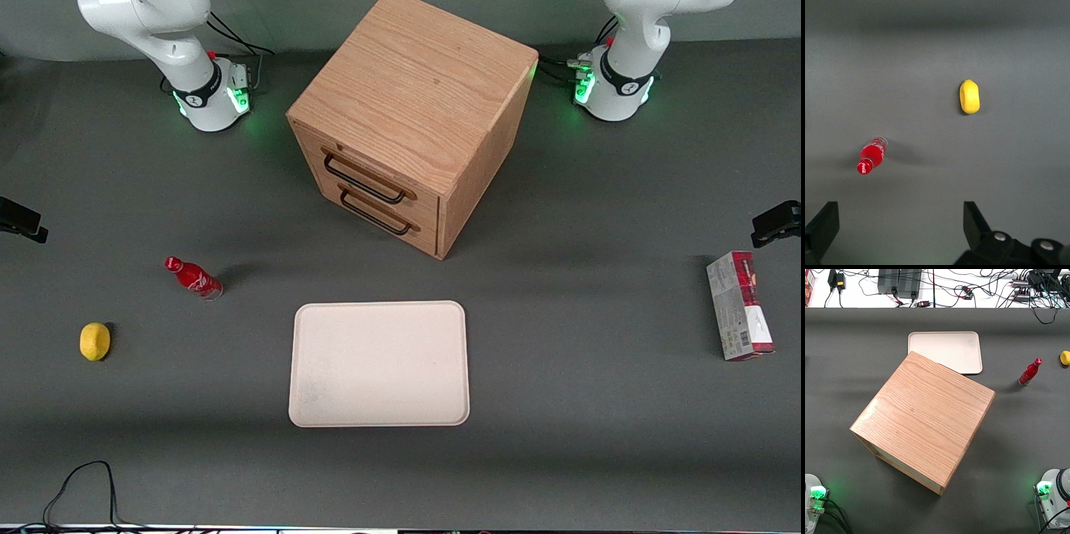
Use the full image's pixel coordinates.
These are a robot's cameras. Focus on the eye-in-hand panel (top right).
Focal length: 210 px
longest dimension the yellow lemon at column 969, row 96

0.086 meters.

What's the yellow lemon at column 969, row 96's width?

0.052 meters.

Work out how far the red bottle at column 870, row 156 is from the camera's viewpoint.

0.440 meters.

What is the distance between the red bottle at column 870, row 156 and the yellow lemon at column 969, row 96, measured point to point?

0.276 meters.

